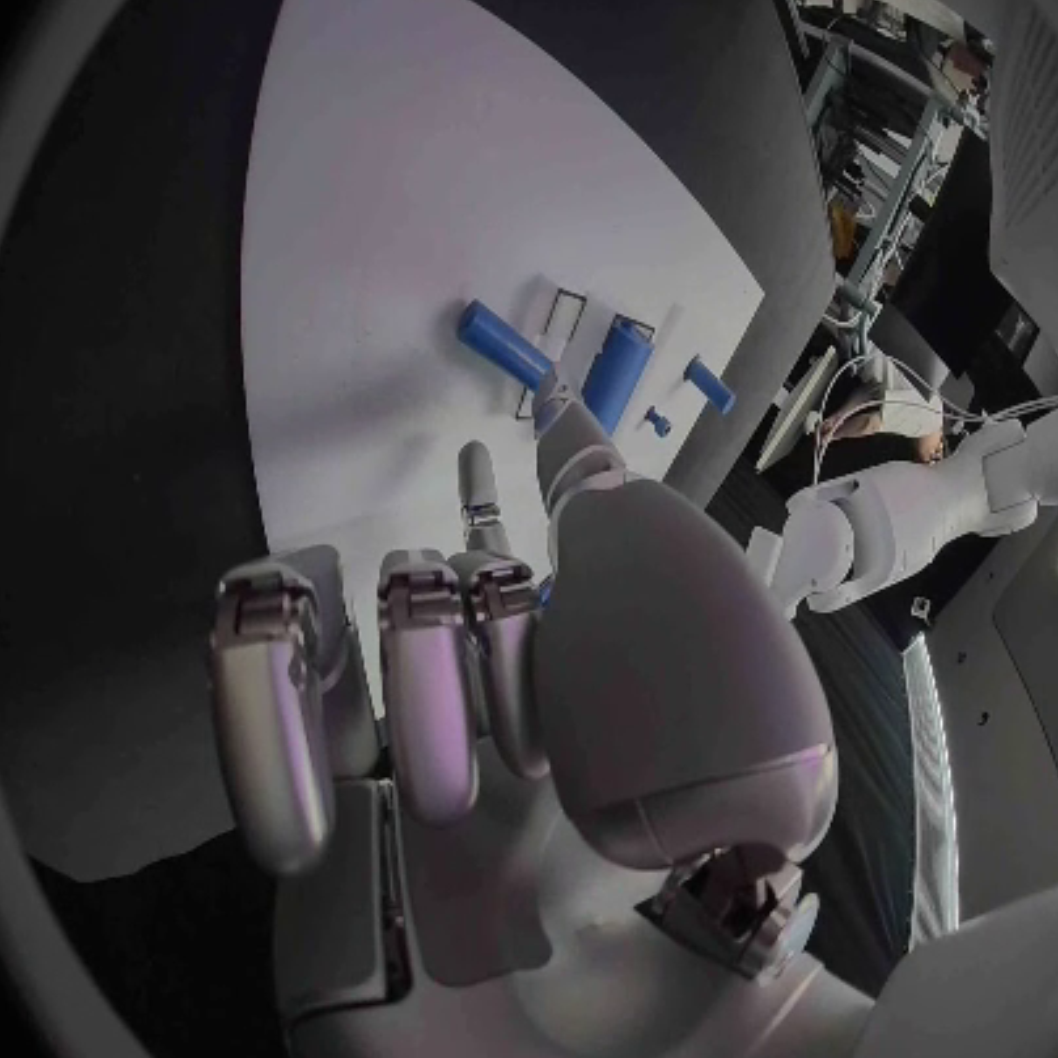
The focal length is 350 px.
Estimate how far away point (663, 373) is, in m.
0.261
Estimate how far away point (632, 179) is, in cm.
14.1
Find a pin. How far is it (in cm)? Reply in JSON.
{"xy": [506, 341], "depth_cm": 13.7}
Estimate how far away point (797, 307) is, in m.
0.410
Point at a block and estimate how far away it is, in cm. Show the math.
Position in the image: (616, 367)
Endpoints: (592, 363), (637, 384)
Size in the image = √((637 - 592)² + (384 - 363)²) = 50 px
Actual size ≈ 2.6 cm
Depth = focal length · actual size / size in the image = 350 · 2.6 / 50 = 18.2 cm
